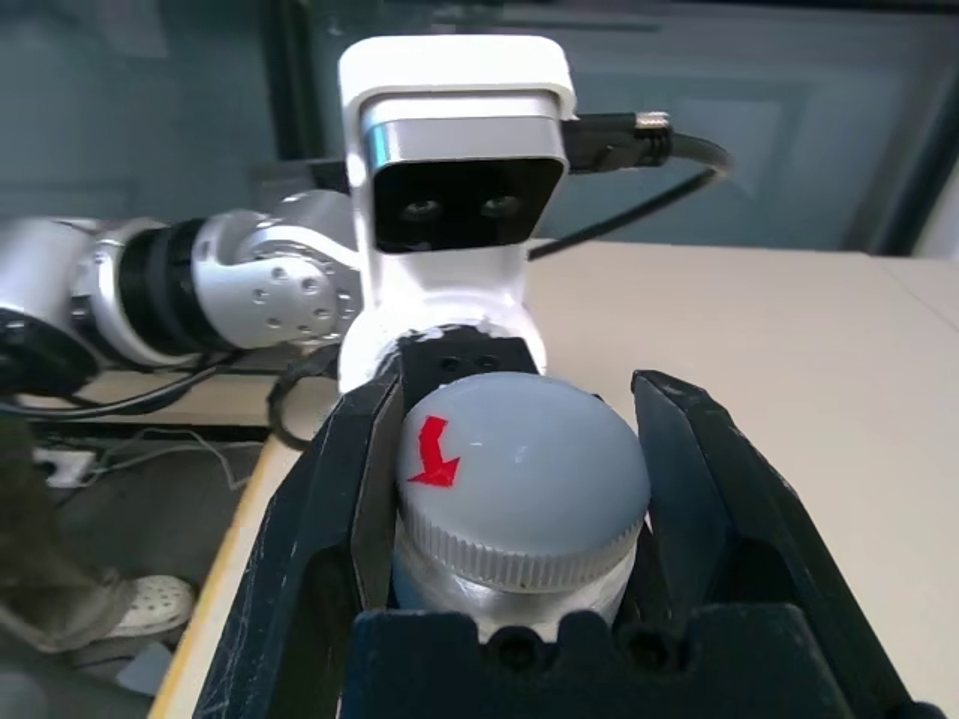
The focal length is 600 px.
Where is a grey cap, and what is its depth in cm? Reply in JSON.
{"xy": [525, 483], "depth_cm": 10.6}
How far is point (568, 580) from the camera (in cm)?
10.0
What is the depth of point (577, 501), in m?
0.104
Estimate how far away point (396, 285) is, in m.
0.188
